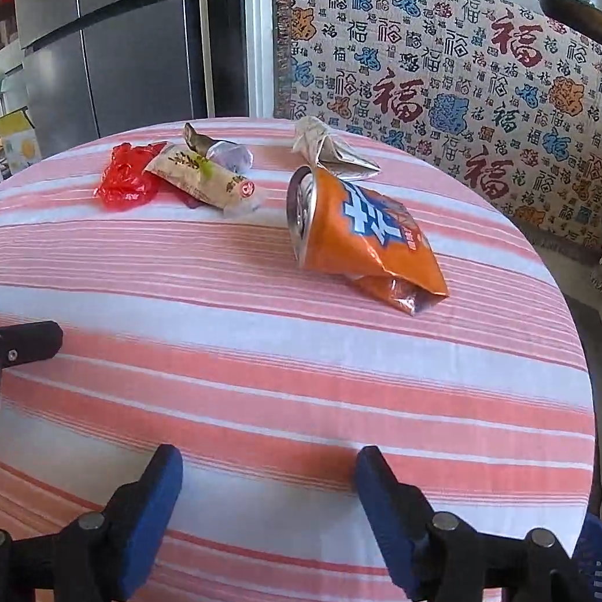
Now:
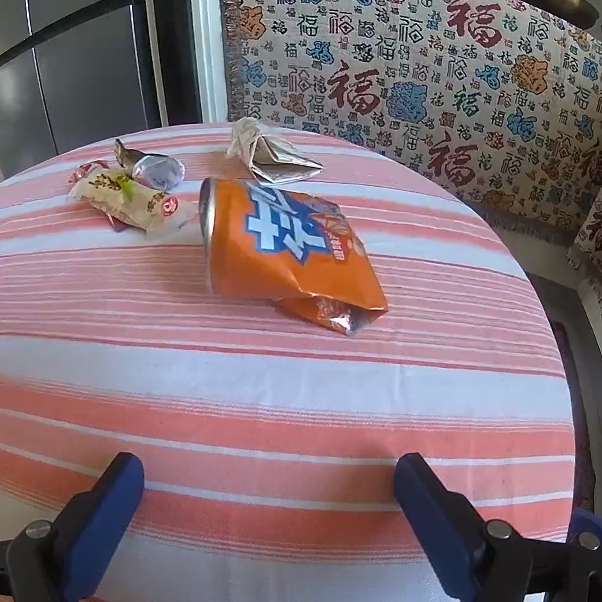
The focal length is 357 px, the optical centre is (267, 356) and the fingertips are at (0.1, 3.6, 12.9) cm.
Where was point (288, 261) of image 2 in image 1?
[374, 244]
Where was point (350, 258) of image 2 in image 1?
[419, 249]
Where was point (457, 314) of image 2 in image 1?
[499, 308]
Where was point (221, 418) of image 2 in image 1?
[306, 373]
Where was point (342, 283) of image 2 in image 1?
[414, 269]
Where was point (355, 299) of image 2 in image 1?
[424, 284]
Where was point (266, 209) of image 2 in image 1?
[357, 199]
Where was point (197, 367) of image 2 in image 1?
[283, 329]
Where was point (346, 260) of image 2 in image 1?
[416, 250]
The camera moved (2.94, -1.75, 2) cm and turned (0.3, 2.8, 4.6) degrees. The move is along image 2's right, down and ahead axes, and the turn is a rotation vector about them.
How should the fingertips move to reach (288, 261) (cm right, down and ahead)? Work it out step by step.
Same point in image 1: (374, 244)
Lens distortion: too large to triangulate
Depth by eye ~ 13.7 cm
Right of the camera = (x - centre x) * depth / focal length = (288 - 267) * 13.7 / 357 = 0.8 cm
Down from the camera = (y - centre y) * depth / focal length = (261 - 356) * 13.7 / 357 = -3.6 cm
Offset = (right, down, depth) - fingertips = (0.8, -3.6, 13.7) - (0.1, 3.6, 12.9) = (0.7, -7.2, 0.8) cm
Would the fingertips close on that exact spot? no
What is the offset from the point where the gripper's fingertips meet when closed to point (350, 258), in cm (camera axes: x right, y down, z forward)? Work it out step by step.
Same point in image 1: (419, 249)
Lens distortion: too large to triangulate
Depth by eye ~ 15.1 cm
Right of the camera ~ 3.7 cm
Down from the camera ~ -4.3 cm
Offset = (right, down, depth) - fingertips = (3.7, -4.3, 15.1) - (0.1, 3.6, 12.9) = (3.6, -7.9, 2.2) cm
Would the fingertips close on that exact spot? no
